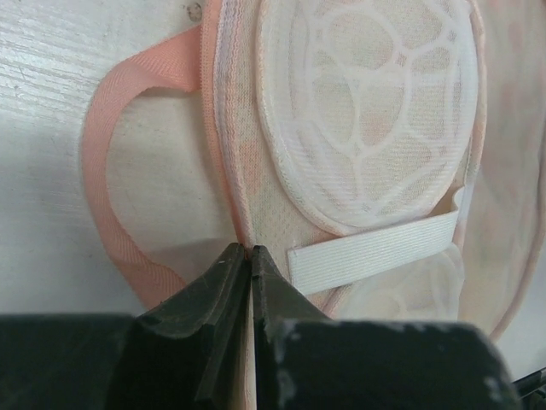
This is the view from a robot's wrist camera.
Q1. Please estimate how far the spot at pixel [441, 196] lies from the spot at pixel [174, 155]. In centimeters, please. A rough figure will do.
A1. 15

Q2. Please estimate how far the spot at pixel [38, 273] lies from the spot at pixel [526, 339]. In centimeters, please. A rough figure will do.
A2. 49

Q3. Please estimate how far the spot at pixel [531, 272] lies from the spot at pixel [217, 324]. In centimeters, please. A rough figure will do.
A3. 41

